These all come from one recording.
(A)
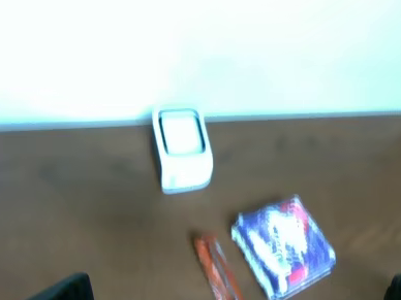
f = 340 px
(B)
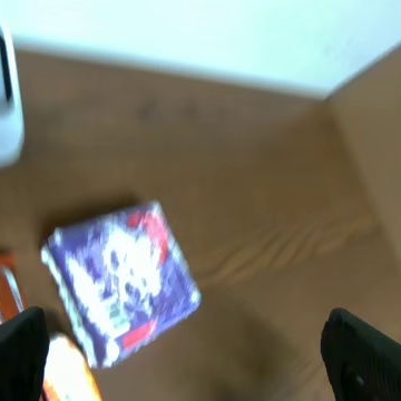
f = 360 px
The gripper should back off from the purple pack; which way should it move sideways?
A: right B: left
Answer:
A
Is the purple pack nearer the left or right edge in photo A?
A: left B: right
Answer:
B
